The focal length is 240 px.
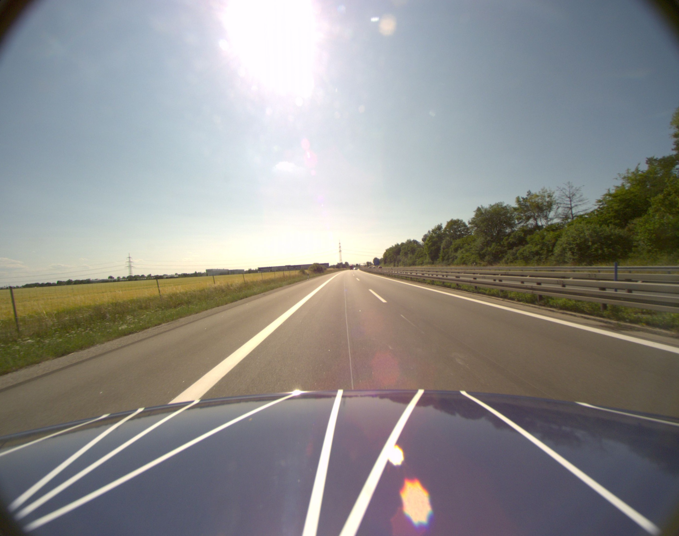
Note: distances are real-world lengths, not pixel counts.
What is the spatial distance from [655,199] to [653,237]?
4116mm

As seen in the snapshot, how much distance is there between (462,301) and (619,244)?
23663mm

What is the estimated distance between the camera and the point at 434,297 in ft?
40.2

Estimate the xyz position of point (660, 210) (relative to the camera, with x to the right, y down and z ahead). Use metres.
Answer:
(27.92, -5.23, 20.83)

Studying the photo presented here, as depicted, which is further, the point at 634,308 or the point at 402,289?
the point at 402,289

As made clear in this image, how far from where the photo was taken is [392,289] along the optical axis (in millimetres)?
16704

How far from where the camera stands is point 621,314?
6.26m

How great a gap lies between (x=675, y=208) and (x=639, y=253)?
13.6 ft

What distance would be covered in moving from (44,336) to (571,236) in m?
38.3

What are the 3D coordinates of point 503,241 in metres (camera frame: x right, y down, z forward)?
(26.11, -4.59, 38.30)

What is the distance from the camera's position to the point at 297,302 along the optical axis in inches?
460

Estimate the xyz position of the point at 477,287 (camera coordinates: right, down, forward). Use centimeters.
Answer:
(657, 81, 1148)

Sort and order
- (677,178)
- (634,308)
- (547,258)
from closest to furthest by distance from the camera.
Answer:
1. (634,308)
2. (677,178)
3. (547,258)

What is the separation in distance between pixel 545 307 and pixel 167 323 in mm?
12693

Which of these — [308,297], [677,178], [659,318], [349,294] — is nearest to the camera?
[659,318]

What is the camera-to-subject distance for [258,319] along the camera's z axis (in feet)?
26.4

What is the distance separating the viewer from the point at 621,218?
968 inches

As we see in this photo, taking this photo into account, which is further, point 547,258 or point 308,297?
point 547,258

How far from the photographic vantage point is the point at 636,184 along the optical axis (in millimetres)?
25044

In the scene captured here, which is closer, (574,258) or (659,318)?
(659,318)

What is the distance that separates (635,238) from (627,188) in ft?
35.9

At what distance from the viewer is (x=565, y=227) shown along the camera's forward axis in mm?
30375

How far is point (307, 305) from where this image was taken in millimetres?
10800
